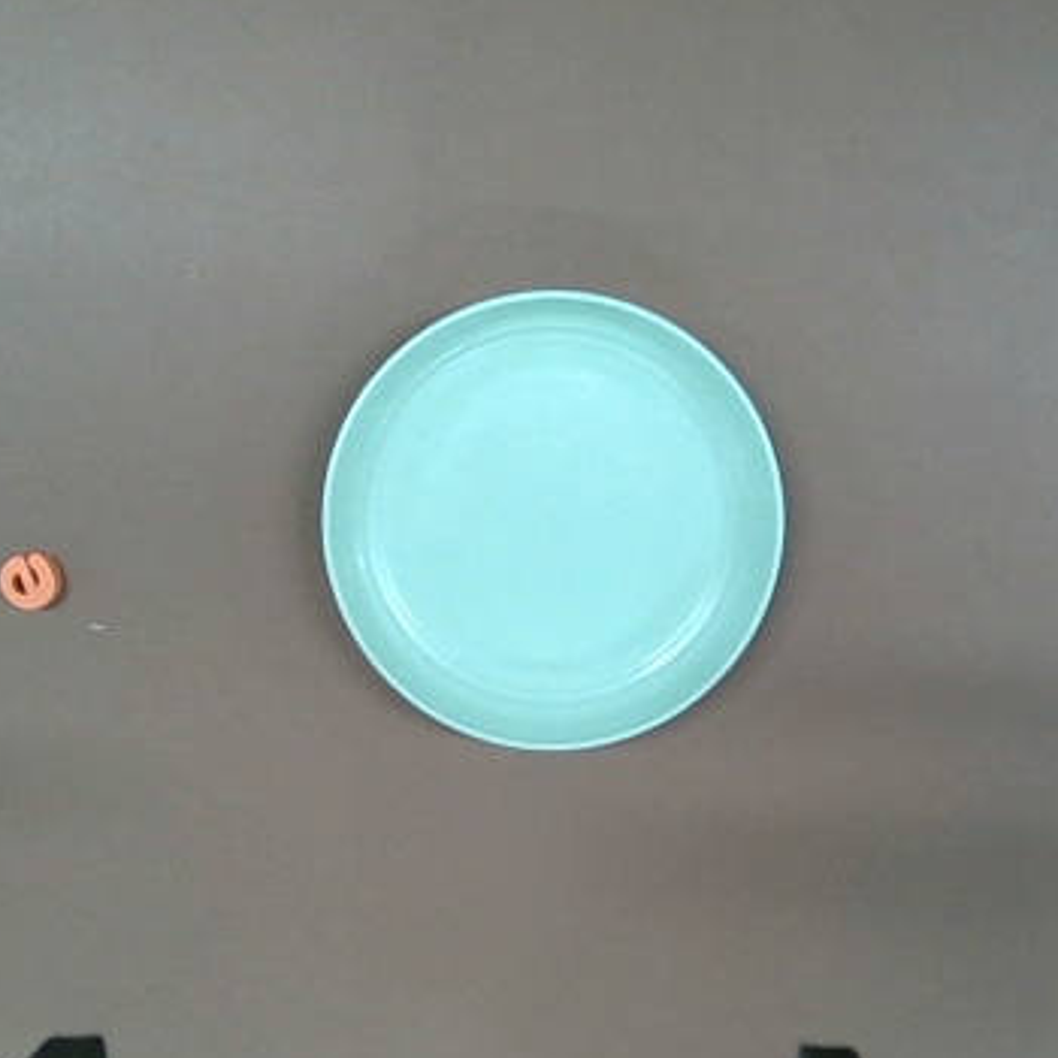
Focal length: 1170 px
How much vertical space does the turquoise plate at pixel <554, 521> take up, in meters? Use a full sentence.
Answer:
As it sits, the turquoise plate at pixel <554, 521> is 0.020 m tall.
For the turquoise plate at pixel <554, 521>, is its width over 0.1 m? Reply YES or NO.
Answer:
YES
